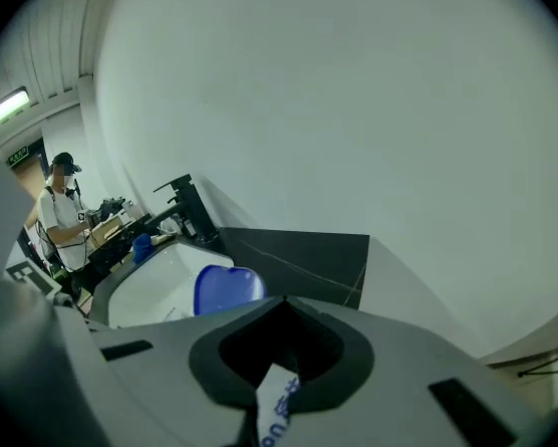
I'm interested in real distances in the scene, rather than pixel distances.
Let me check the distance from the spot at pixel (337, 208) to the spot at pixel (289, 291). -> about 141mm
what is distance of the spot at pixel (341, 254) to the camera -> about 206mm
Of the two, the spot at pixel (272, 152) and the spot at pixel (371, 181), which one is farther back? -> the spot at pixel (272, 152)
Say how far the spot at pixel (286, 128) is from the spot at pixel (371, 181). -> about 140mm
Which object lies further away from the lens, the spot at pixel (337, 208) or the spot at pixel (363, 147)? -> the spot at pixel (337, 208)
